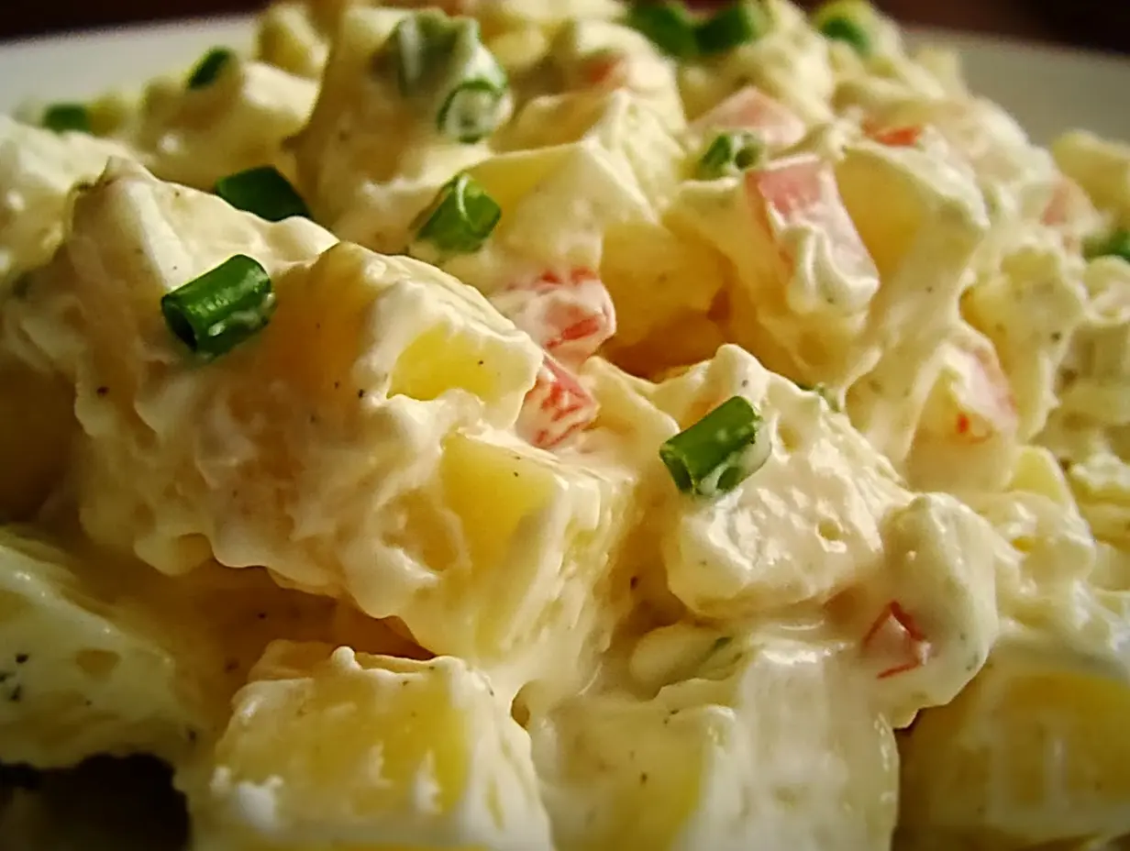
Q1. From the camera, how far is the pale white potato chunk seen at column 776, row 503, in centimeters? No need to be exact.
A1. 17

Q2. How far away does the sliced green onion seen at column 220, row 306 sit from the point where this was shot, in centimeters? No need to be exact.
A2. 16

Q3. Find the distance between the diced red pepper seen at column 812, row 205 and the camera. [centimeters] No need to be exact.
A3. 19

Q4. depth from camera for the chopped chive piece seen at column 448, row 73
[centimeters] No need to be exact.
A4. 20

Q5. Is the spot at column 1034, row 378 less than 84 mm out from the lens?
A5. no

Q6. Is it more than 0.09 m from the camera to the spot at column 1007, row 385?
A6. yes

